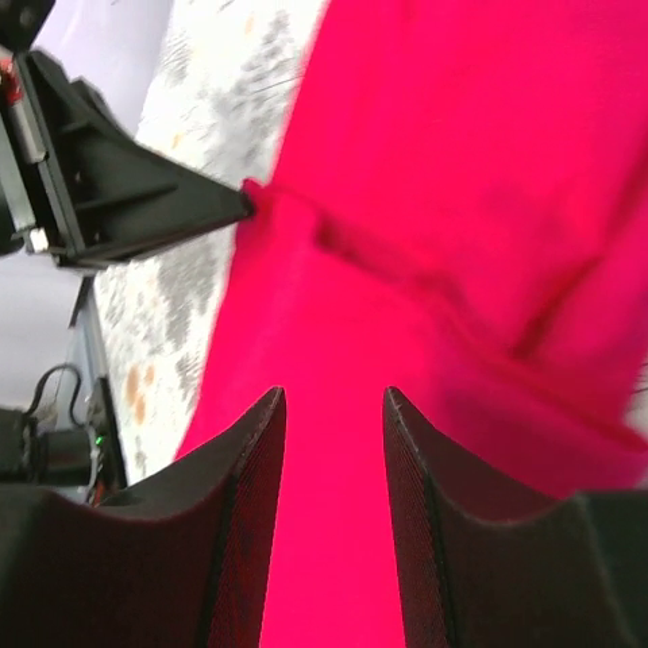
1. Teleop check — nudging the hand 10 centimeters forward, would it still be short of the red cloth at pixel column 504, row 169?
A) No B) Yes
A
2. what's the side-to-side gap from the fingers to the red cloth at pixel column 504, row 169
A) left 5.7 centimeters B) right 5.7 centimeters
B
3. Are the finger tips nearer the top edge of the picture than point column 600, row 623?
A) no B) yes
B
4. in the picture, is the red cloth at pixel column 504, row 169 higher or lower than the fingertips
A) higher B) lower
A
